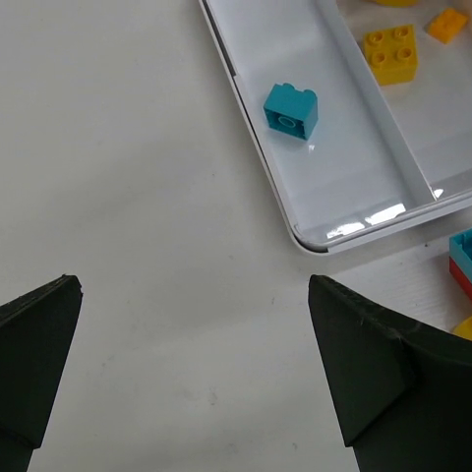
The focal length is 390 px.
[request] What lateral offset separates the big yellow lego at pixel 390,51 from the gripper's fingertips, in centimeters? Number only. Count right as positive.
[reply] 13
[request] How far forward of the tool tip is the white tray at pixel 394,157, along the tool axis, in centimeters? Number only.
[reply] 13
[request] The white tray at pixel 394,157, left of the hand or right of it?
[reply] right
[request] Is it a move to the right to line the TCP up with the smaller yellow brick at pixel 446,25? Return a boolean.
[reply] true
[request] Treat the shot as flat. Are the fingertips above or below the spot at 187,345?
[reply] above
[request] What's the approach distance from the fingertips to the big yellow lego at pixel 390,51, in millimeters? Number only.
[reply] 178
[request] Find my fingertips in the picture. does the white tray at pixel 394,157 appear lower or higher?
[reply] higher
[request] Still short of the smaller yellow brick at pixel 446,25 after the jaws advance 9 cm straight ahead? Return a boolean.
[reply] true
